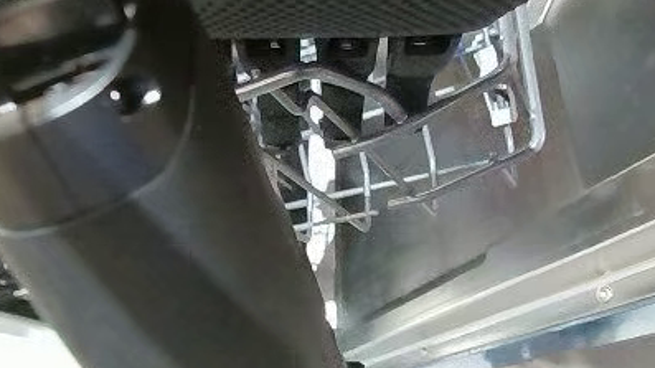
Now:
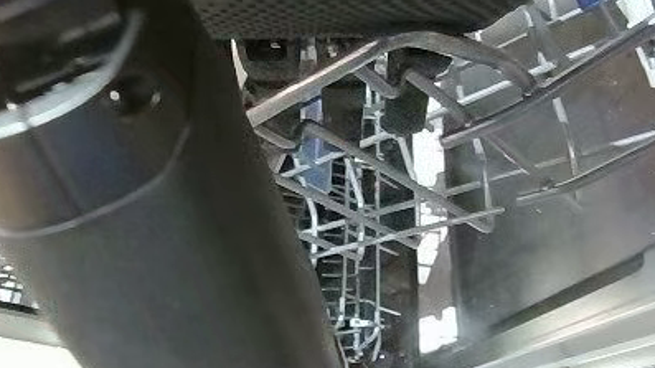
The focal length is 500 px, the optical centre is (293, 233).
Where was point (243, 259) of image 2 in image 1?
on the gripper
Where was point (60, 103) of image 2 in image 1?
on the gripper
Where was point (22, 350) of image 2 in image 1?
out of view
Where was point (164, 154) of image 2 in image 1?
on the gripper
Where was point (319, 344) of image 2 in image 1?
on the gripper
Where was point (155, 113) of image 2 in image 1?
on the gripper
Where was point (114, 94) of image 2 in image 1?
on the gripper
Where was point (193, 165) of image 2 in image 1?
on the gripper
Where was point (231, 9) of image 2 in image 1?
on the gripper
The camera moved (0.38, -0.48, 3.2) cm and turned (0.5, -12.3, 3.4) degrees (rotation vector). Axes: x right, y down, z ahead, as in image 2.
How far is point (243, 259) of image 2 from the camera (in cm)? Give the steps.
In image 1: it moves with the camera, so can't triangulate
Depth ~ 6.0 cm
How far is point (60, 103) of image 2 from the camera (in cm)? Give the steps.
In image 1: it moves with the camera, so can't triangulate
Depth ~ 4.6 cm
